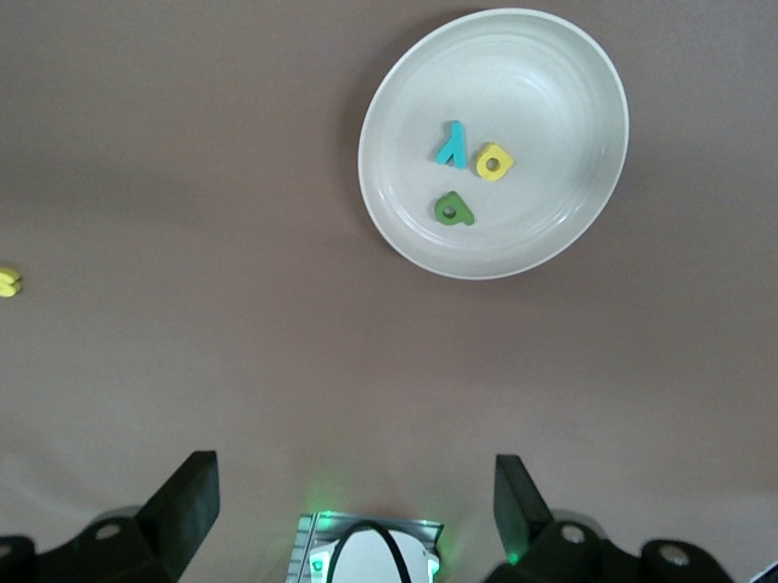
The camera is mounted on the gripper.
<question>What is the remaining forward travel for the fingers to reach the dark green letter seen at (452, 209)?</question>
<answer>0.232 m</answer>
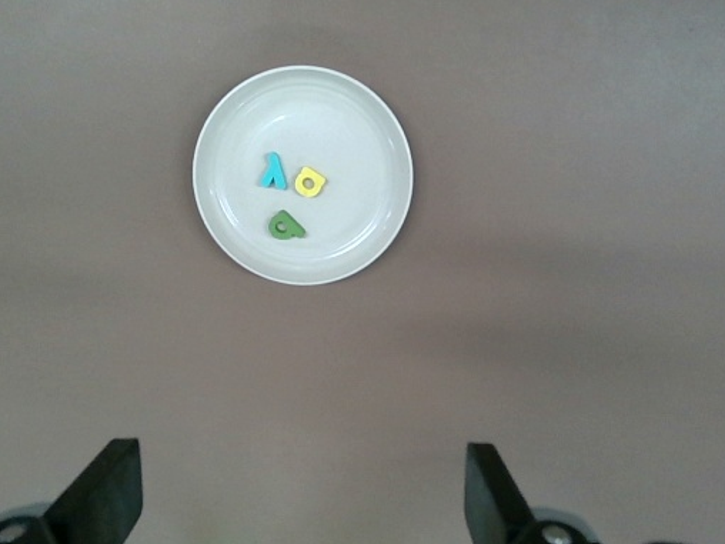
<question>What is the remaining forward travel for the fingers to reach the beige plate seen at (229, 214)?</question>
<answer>0.367 m</answer>
